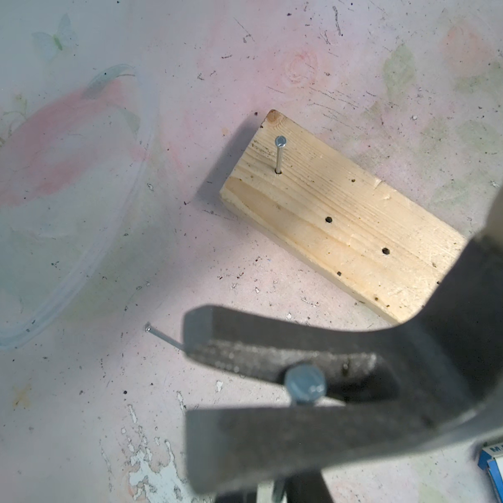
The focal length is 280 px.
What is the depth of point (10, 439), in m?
0.255
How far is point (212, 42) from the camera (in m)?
0.268
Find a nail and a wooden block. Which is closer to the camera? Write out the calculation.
Nail: pixel (281, 138), depth ≈ 17.7 cm
Wooden block: pixel (335, 215), depth ≈ 21.5 cm
Comparison: 17.7 < 21.5
Closer: nail
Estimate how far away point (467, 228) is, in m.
0.250
